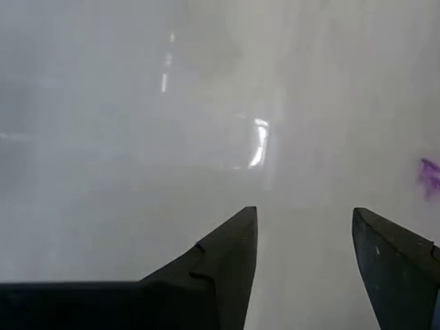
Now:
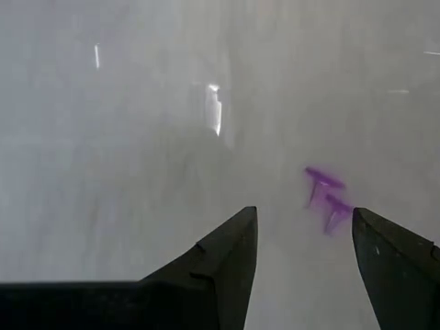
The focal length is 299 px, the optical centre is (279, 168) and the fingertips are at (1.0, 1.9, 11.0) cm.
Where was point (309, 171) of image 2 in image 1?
[422, 160]
